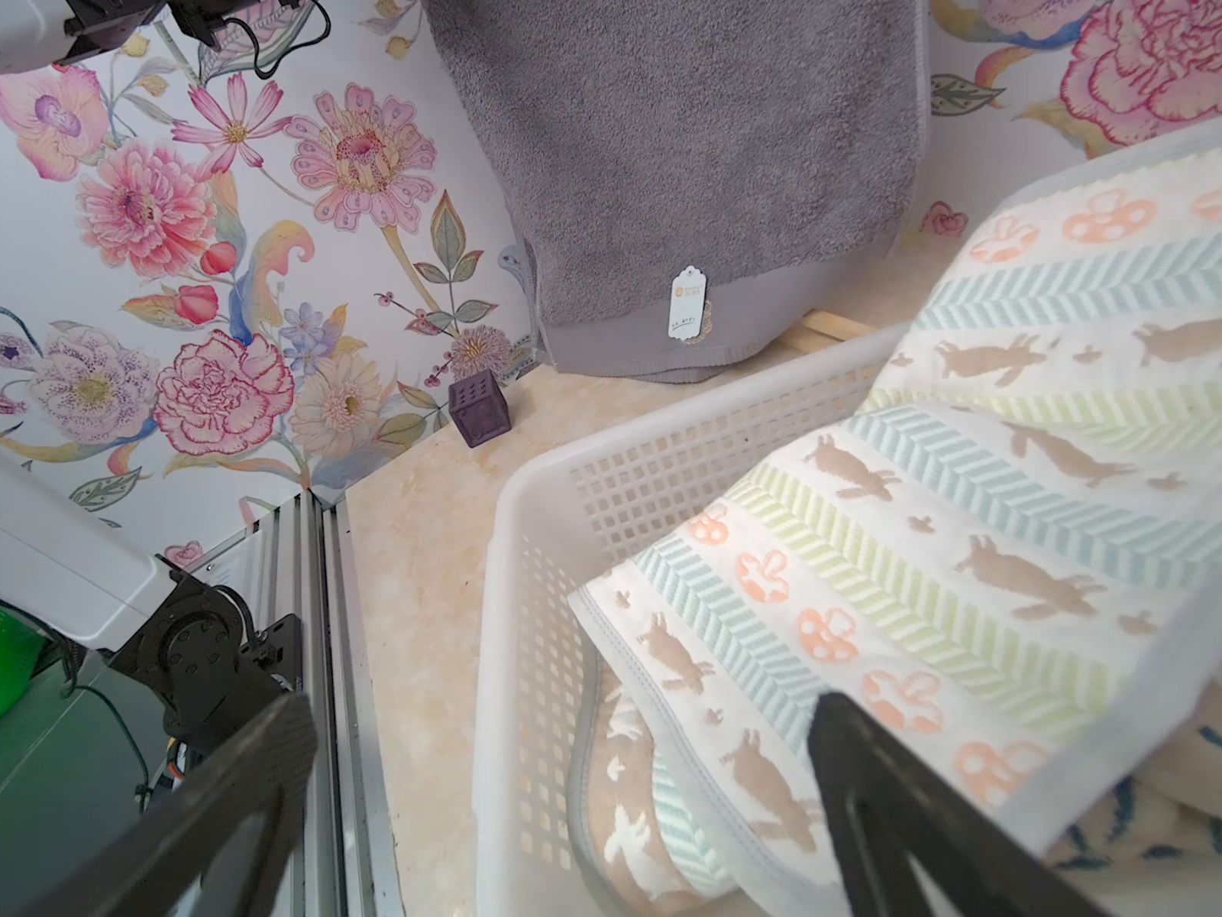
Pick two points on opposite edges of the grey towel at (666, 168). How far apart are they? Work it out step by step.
Actual size ≈ 37.0 cm
Edges: (493, 168), (917, 168)
Apparent size = 917 - 493 = 424 px
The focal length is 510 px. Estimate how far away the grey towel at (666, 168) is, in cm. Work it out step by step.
Distance = focal length * actual size / apparent size = 510 * 37.0 / 424 = 44.5 cm
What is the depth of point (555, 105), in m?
0.48
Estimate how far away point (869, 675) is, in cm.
21.0
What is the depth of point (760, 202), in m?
0.46
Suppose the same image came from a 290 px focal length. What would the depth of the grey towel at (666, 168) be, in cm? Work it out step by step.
Distance = focal length * actual size / apparent size = 290 * 37.0 / 424 = 25.3 cm
